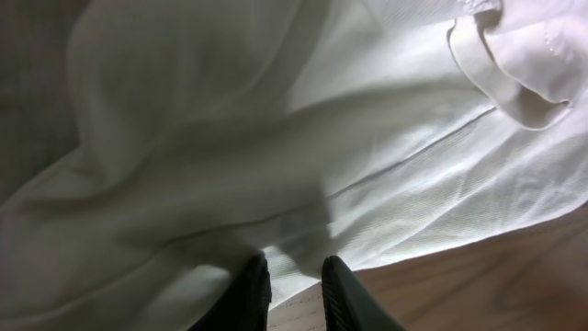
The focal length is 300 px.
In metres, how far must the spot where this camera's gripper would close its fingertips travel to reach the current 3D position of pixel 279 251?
0.009

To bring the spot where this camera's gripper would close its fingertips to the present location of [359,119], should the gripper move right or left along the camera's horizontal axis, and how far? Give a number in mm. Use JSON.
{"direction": "right", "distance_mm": 20}

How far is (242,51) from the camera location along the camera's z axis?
0.072 m

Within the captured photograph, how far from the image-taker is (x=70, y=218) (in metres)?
0.076

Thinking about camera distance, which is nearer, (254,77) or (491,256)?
(254,77)

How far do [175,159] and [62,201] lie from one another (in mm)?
29

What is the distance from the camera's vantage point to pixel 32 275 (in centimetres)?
7.8

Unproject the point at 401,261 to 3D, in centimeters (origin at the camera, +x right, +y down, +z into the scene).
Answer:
(4.7, 4.3, 13.2)

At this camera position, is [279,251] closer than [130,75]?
No

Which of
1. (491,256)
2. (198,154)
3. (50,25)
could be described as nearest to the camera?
(50,25)

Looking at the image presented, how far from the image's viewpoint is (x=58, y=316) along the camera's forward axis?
84 mm

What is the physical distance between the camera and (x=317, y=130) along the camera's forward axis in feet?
0.286

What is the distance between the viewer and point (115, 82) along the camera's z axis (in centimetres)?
6.9

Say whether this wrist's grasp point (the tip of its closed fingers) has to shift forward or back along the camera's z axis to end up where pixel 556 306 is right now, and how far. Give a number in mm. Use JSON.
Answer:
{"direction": "forward", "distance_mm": 142}

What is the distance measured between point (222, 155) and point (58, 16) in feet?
0.148

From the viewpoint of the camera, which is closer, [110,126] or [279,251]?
[110,126]

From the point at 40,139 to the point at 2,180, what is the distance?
1.4 centimetres

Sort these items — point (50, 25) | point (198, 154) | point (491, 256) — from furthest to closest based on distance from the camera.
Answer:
point (491, 256)
point (198, 154)
point (50, 25)

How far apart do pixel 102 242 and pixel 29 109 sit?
3.7 cm

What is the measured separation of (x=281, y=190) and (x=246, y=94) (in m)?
0.030

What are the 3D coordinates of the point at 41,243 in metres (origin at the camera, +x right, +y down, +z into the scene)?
(-0.066, 0.020, 0.076)

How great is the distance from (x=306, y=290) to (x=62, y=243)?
0.268 ft

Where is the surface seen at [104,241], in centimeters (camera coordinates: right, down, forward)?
(-5.2, 2.1, 8.1)

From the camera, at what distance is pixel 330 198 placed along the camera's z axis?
9.9cm

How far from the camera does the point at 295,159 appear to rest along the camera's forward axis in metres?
0.088

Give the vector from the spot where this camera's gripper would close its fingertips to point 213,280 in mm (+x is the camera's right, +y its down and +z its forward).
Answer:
(-26, 4, 1)

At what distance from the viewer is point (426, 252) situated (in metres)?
0.136
